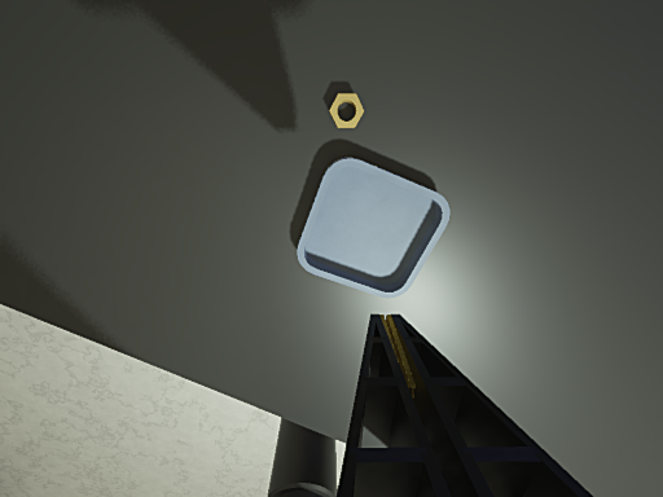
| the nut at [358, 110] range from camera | 16.6 centimeters |
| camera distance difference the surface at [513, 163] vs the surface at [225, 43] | 2.8 centimeters |
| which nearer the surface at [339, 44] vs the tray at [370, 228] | the surface at [339, 44] |
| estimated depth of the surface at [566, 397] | 28.3 centimeters |
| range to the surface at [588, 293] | 23.1 centimeters |
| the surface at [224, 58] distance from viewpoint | 16.4 centimeters |
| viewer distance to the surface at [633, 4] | 15.4 centimeters |
